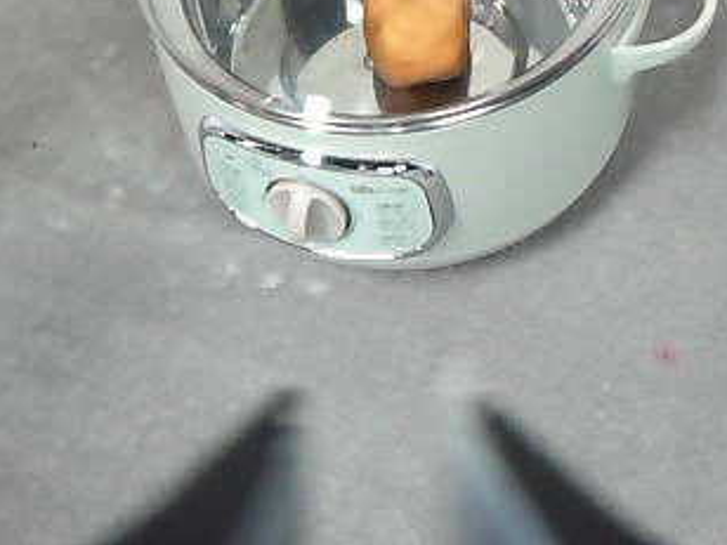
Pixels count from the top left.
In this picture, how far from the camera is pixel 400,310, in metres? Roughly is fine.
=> The depth is 0.54 metres.
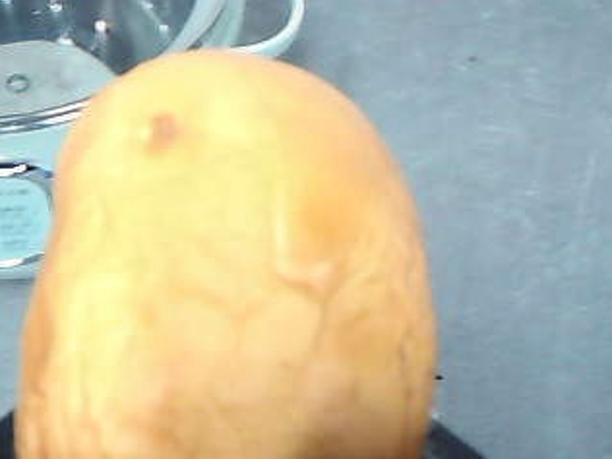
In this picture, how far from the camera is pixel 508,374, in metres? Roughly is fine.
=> The depth is 0.48 metres.
